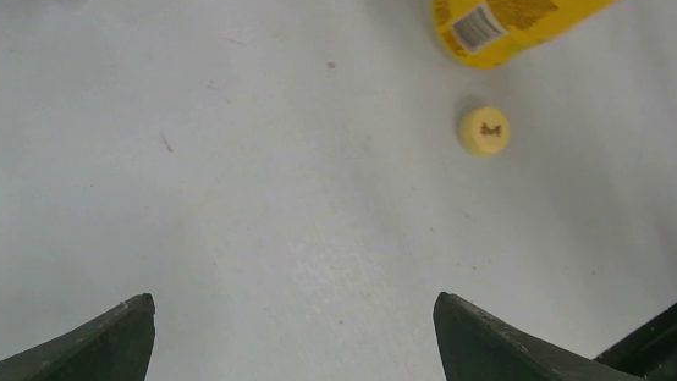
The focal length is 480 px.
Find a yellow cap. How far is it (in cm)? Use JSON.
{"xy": [484, 130], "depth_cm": 29.8}
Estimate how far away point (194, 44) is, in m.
0.251
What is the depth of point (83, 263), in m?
0.233
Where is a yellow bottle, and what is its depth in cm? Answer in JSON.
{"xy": [500, 4], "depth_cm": 24.5}
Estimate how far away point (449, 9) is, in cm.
27.5
